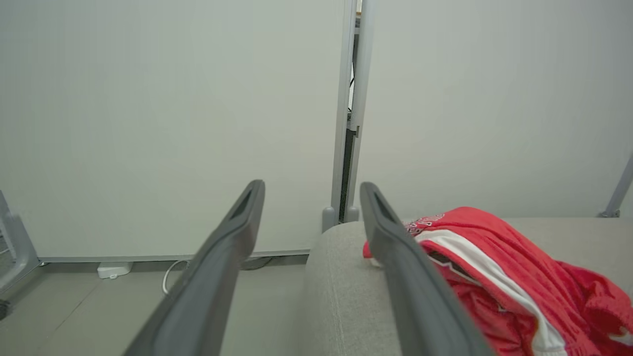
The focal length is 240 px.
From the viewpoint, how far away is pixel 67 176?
65.4 cm

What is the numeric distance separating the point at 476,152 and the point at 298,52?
0.63m

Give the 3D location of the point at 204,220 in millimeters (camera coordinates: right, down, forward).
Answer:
(-340, 137, 752)

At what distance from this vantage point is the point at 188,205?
0.73 m

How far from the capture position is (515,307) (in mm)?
198

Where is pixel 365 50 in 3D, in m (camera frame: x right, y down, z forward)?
(0.133, -0.327, 0.625)

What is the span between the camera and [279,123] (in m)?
0.67

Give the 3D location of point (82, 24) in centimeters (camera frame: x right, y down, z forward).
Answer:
(-53.8, -35.4, 53.2)

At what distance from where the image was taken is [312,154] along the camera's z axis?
71.5 cm

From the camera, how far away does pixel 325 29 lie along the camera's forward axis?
1.957 ft

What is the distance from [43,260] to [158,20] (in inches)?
33.21

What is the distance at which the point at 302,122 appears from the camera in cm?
67.6

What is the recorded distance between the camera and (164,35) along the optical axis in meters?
0.56

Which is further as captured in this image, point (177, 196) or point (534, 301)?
point (177, 196)

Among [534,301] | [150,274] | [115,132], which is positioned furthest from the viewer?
[150,274]

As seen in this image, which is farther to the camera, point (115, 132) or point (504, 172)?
point (504, 172)

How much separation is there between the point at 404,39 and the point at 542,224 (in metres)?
0.54

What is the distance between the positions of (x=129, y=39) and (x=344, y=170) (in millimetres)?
650

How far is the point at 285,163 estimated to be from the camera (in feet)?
2.35

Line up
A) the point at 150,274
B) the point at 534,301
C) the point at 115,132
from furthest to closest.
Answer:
the point at 150,274 → the point at 115,132 → the point at 534,301

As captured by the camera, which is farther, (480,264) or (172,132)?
(172,132)

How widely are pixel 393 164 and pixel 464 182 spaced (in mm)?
269
